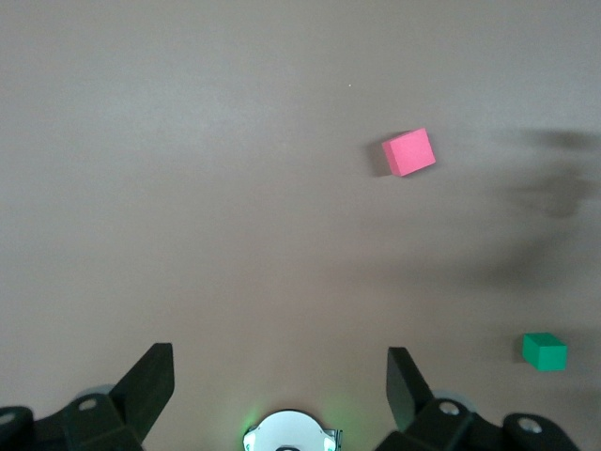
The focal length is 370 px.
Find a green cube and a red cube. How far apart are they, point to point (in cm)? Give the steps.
Green cube: pixel (545, 351), depth ≈ 65.3 cm
Red cube: pixel (408, 150), depth ≈ 58.3 cm
Difference across the image ≈ 43.9 cm
Depth difference = 65.3 − 58.3 = 7.0 cm
Total distance = √(difference across the image² + depth difference²) = √(43.9² + 7.0²) = 44.5 cm
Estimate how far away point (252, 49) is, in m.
0.61
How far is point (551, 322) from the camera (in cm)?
69.8
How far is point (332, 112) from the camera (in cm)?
62.8
